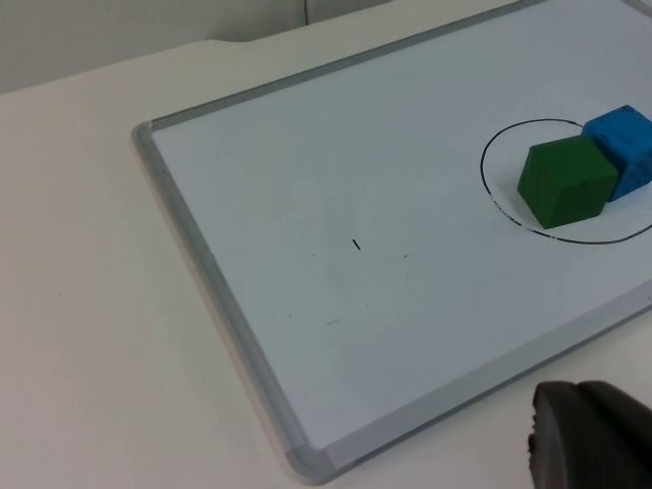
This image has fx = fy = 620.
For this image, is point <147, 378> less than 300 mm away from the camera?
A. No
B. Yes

A

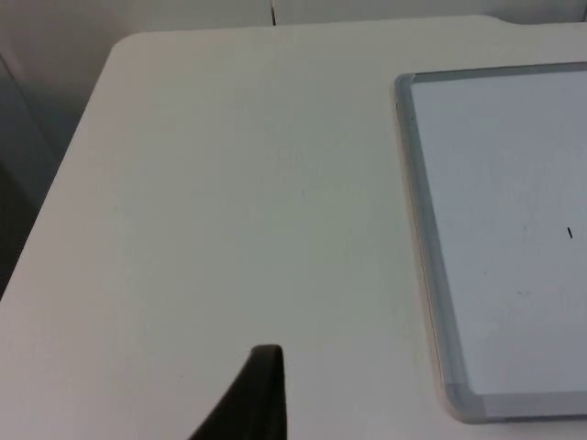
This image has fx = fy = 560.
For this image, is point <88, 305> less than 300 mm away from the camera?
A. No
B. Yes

A

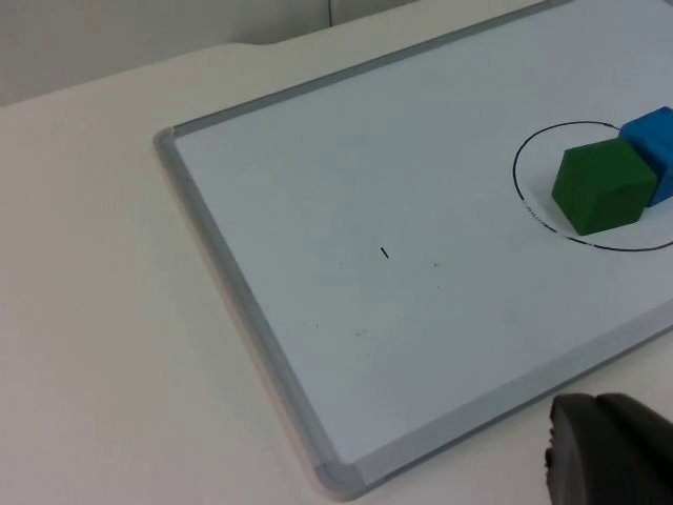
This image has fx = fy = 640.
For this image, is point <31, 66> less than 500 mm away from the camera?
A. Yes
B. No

B

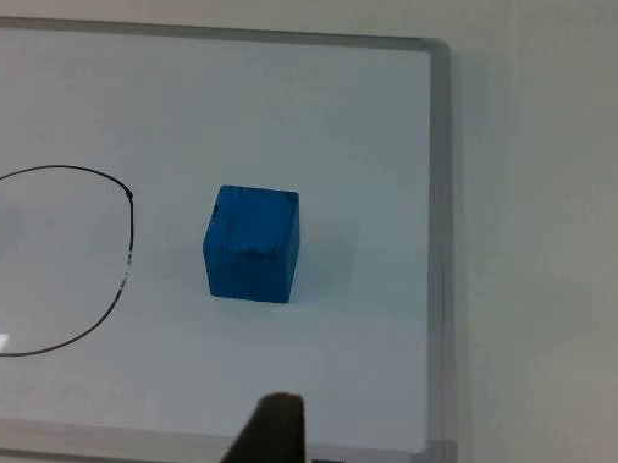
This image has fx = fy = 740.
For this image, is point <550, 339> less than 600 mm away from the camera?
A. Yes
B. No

A

